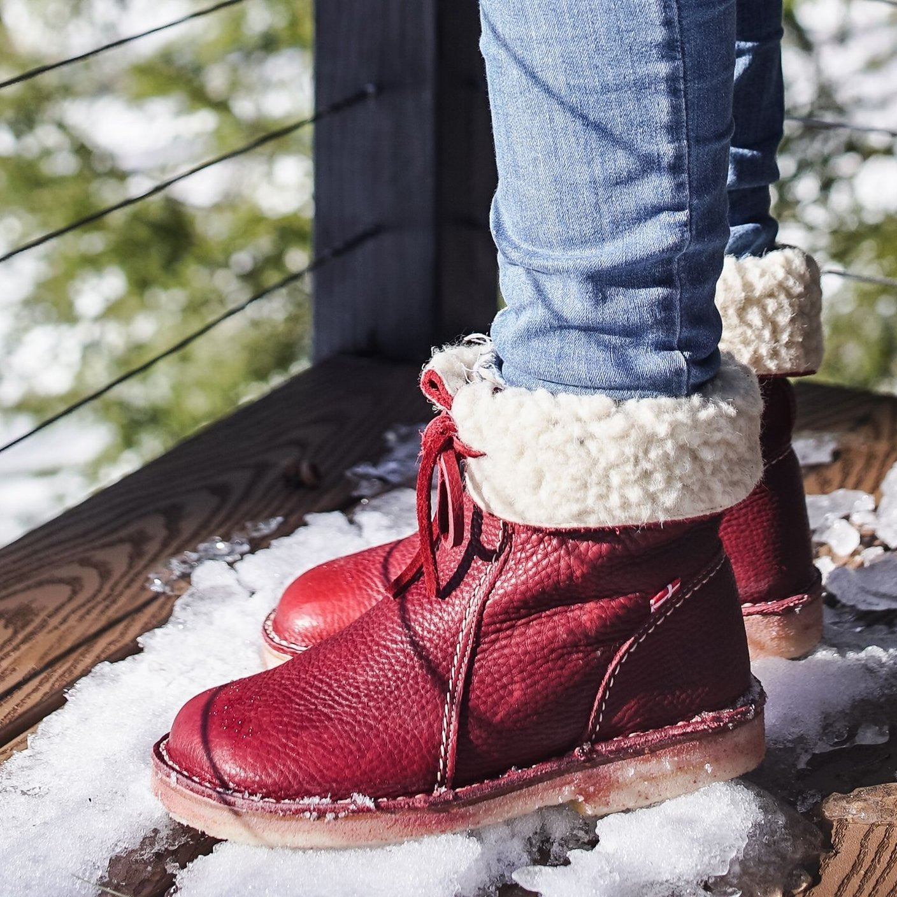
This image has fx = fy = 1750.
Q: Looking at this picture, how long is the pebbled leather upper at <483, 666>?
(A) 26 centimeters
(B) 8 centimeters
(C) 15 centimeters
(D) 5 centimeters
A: (A) 26 centimeters
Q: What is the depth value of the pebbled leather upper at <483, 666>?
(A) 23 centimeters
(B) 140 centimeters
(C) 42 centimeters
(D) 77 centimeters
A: (D) 77 centimeters
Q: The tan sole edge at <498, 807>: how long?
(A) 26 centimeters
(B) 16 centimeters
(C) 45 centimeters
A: (A) 26 centimeters
